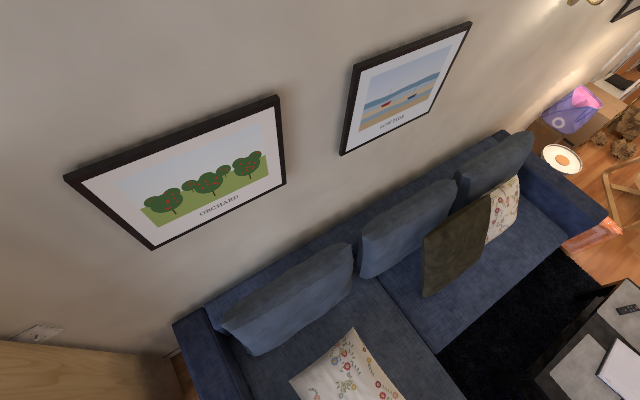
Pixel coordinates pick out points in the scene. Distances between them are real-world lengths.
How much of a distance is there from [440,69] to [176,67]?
0.931 meters

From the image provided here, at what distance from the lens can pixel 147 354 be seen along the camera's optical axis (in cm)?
171.5

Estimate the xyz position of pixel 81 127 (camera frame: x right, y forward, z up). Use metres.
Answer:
(-0.462, 0.563, 0.141)

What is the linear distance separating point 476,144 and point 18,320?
103.50 inches

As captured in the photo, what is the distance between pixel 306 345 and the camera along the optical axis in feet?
5.443

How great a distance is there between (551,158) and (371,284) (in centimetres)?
186.1

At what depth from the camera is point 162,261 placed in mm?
1069

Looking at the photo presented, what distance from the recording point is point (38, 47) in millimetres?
443

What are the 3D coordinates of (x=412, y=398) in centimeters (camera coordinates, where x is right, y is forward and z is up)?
(49.5, 155.6, -106.2)

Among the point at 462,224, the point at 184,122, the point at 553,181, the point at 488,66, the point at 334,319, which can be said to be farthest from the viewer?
the point at 553,181

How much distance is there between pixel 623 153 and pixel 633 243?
1.050 m

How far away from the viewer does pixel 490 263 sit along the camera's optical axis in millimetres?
1983

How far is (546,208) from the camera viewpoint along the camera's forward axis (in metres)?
2.190

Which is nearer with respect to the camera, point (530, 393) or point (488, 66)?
point (488, 66)

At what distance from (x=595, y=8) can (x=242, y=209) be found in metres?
2.187

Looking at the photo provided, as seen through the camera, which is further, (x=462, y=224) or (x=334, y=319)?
(x=334, y=319)

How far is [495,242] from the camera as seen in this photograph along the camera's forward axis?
2.066 m

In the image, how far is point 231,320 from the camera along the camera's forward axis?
128.3 centimetres

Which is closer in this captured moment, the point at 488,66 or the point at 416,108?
the point at 416,108

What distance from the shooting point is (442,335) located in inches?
68.23

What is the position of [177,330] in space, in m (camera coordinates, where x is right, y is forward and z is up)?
(-0.728, 1.485, -0.667)

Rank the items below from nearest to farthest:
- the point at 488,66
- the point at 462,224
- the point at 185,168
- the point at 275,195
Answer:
1. the point at 185,168
2. the point at 275,195
3. the point at 488,66
4. the point at 462,224

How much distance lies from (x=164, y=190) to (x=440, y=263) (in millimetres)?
1420
